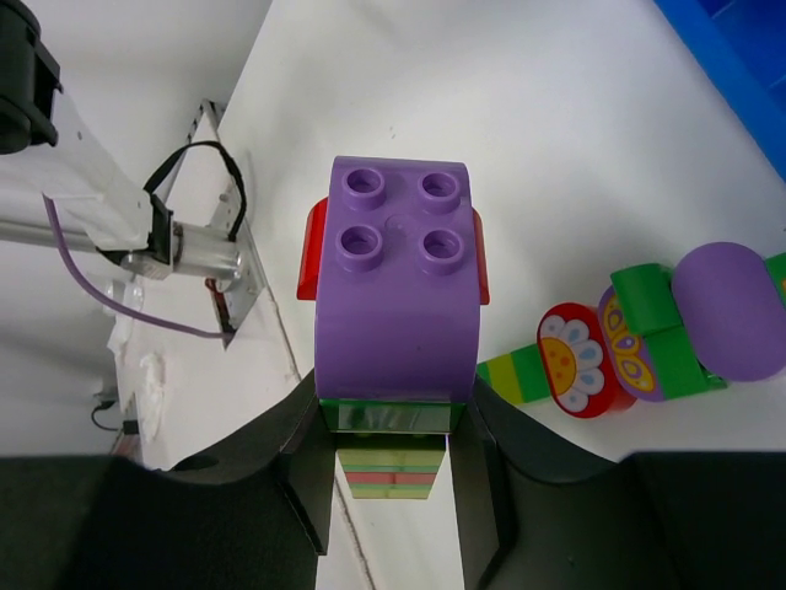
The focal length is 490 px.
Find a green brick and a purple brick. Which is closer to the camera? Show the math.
Green brick: at (642, 285), depth ≈ 22.7 cm
Purple brick: at (399, 283), depth ≈ 9.4 cm
Comparison: 9.4 < 22.7
Closer: purple brick
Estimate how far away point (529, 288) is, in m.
0.32
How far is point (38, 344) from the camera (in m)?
1.14
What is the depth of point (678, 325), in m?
0.22
